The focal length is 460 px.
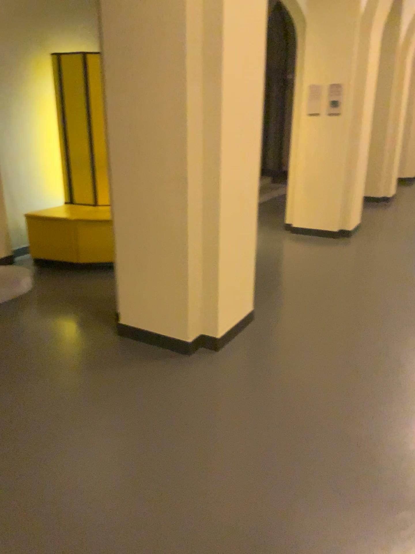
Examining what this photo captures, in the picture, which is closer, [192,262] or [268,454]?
[268,454]

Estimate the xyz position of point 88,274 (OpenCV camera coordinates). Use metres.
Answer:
(-1.07, 0.04, 4.21)

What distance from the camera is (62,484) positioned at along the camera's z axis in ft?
6.02

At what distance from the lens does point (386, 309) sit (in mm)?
3510

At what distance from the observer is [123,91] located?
255cm

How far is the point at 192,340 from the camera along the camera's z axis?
284 cm

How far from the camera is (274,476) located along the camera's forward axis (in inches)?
74.3

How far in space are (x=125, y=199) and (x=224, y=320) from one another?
0.96 m

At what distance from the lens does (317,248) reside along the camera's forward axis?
491 cm

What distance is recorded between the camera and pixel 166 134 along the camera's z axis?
2490 mm

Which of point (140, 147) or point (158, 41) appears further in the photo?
point (140, 147)

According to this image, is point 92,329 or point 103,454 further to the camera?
point 92,329

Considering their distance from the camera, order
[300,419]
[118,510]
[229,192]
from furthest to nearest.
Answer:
1. [229,192]
2. [300,419]
3. [118,510]

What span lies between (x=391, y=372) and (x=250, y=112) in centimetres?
174

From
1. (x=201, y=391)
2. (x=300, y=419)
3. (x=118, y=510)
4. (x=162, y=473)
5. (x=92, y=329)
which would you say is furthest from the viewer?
(x=92, y=329)

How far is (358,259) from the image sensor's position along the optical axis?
4.59 meters

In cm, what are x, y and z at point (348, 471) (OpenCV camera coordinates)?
(58, 83, 191)

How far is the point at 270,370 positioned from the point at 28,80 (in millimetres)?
3534

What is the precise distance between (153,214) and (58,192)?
241cm

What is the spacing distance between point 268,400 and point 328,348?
716mm

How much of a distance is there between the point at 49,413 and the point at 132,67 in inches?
72.2

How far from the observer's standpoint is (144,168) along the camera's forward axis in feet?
8.57

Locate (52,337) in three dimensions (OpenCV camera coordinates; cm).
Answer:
(-101, 43, 302)
